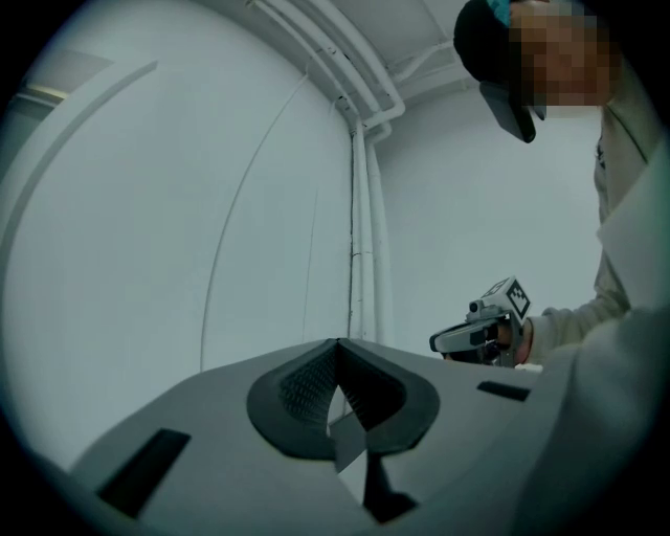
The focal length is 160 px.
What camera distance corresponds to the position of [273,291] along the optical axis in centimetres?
49.1

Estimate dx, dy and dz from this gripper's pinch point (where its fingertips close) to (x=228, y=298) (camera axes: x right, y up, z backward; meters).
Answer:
(-0.303, -0.034, -0.267)

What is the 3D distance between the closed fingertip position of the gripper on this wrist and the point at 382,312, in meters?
0.904

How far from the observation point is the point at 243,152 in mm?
465

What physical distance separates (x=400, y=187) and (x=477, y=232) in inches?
34.11

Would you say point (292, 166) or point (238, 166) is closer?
point (238, 166)

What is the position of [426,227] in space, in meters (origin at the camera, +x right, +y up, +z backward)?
(0.760, 0.332, -1.217)

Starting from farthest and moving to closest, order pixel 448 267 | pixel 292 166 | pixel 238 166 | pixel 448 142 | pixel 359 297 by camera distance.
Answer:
1. pixel 448 142
2. pixel 448 267
3. pixel 359 297
4. pixel 292 166
5. pixel 238 166

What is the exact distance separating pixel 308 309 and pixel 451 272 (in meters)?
1.046

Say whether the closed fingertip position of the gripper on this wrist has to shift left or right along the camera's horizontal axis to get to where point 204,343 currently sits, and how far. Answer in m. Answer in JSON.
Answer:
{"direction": "left", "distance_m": 0.337}

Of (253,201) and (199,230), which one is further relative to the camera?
(253,201)

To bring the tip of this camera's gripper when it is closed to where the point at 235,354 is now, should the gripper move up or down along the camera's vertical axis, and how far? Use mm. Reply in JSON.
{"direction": "down", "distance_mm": 185}

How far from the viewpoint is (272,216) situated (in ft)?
1.752

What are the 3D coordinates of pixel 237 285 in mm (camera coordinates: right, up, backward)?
(-283, -53, -403)

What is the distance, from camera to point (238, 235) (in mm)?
427

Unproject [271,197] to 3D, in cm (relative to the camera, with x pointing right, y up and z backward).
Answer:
(-24.6, 26.2, -54.2)

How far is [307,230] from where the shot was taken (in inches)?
25.97

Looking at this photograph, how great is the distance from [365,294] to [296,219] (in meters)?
0.524

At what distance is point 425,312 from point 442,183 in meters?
1.230

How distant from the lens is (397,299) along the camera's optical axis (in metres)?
1.147

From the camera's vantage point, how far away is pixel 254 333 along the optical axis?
0.414m

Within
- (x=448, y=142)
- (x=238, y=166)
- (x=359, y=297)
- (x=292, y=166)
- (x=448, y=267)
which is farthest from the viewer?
(x=448, y=142)

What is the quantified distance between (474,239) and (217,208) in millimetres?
1548

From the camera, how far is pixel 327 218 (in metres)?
0.795

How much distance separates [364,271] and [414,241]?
2.122ft

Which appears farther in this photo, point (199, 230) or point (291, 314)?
point (291, 314)

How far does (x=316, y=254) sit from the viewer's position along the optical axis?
0.681 meters
